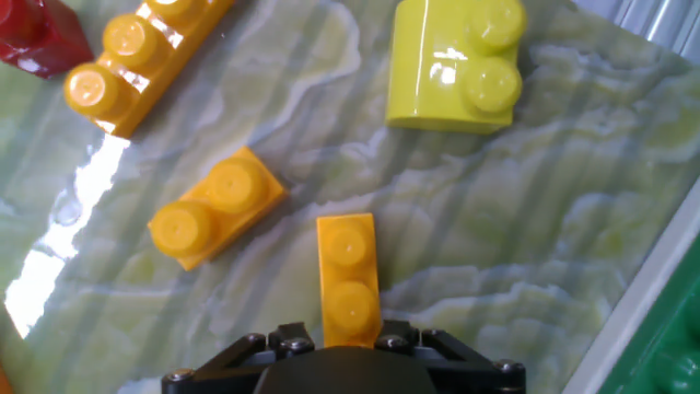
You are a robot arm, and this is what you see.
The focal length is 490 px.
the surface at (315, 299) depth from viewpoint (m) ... 0.285
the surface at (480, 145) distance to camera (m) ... 0.291
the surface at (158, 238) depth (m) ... 0.227
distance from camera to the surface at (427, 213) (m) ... 0.289
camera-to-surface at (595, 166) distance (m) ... 0.292
